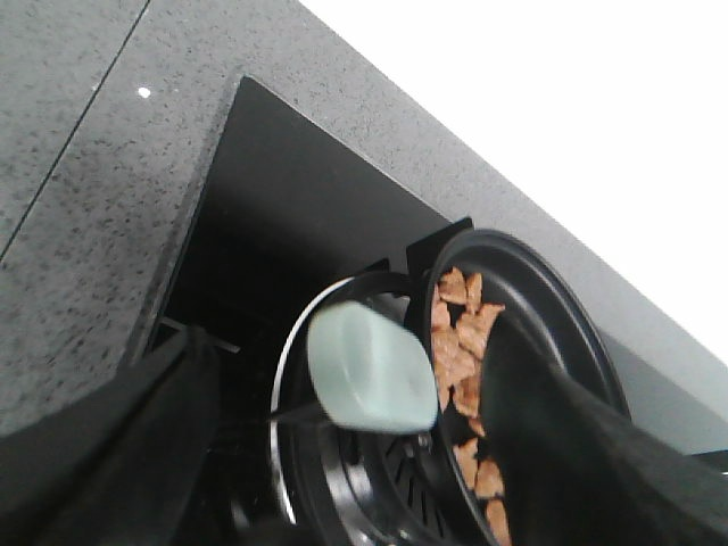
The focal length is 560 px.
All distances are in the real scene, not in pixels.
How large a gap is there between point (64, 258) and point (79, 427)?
170mm

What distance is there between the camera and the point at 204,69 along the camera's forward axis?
0.313 metres

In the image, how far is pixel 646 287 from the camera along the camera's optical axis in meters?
0.655

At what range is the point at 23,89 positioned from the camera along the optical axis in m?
0.237

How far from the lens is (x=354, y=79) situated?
41.1cm

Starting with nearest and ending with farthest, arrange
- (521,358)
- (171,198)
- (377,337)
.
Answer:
(521,358)
(377,337)
(171,198)

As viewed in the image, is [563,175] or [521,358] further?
[563,175]

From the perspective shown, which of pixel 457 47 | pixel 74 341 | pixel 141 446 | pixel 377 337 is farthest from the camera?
pixel 457 47

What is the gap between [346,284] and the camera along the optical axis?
0.298 meters

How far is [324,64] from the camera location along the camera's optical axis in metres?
0.393

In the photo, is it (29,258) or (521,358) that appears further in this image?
(29,258)

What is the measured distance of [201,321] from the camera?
24.9 centimetres

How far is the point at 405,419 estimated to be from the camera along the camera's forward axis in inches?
6.07

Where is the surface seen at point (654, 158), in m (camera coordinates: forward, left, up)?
(0.487, -0.251, 0.077)

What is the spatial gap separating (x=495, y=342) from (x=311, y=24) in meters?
0.346

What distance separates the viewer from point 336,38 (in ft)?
1.364

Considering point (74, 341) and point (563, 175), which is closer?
point (74, 341)

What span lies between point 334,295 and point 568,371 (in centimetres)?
14.1

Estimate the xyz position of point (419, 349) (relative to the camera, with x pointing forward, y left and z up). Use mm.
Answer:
(179, -17, -33)

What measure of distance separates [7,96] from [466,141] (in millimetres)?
355

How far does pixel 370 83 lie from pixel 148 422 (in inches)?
14.89

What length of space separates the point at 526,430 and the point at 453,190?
366 mm

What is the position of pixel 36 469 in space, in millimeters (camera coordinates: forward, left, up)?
(64, 38, -25)
